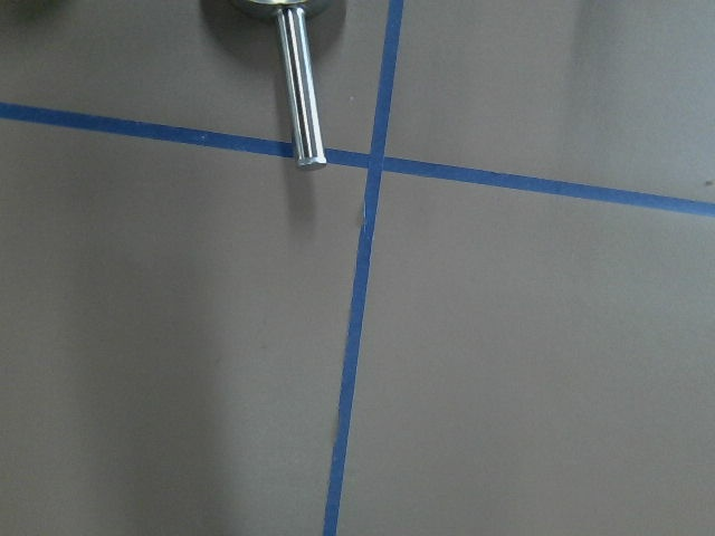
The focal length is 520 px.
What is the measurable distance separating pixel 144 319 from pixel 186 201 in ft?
0.281

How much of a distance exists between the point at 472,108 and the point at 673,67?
161mm

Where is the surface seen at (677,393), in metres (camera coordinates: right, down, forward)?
(0.252, 0.101, 0.408)

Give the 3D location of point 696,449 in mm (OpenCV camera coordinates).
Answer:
(271, 147, 413)

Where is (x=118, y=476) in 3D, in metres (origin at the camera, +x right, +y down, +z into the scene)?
(-0.166, 0.146, 0.357)

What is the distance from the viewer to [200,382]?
0.360 meters

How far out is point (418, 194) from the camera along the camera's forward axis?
370 mm

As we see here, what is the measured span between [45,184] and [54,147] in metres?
0.025

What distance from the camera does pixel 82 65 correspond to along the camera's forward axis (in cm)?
33.6

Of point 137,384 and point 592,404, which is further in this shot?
point 592,404

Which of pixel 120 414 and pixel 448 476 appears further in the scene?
pixel 448 476

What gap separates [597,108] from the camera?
38.3 centimetres

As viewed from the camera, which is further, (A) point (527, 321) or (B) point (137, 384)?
(A) point (527, 321)

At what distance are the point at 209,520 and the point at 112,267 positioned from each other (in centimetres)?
19.1

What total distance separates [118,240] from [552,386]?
33.1 centimetres

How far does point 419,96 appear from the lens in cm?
36.5

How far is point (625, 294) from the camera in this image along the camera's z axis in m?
0.396

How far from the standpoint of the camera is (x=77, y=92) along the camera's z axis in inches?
13.26

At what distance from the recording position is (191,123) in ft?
1.139

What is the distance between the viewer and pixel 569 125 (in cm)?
38.1

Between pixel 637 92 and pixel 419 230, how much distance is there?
0.641 feet
